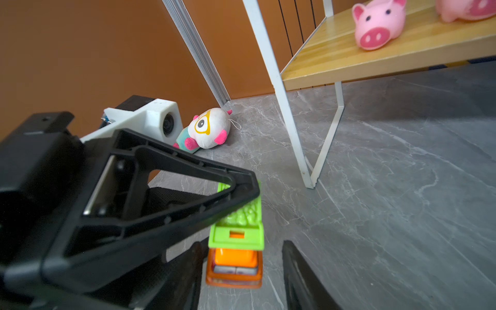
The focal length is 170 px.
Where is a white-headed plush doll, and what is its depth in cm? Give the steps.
Pixel: (205, 133)
Edge pixels: (198, 115), (209, 148)
Size in the image = √((209 - 198)² + (148 - 115)²) = 35 px
Actual size ≈ 8.9 cm
Depth = focal length · actual size / size in the image = 170 · 8.9 / 35 = 43.2 cm
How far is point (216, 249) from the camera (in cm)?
8.2
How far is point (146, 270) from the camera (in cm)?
9.7
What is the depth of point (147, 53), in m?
0.540
